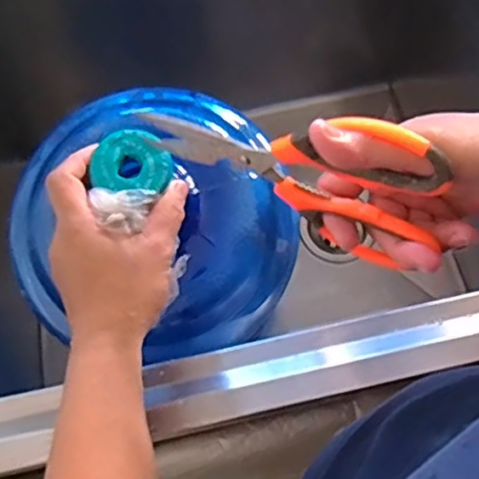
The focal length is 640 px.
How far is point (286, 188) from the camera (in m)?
0.367
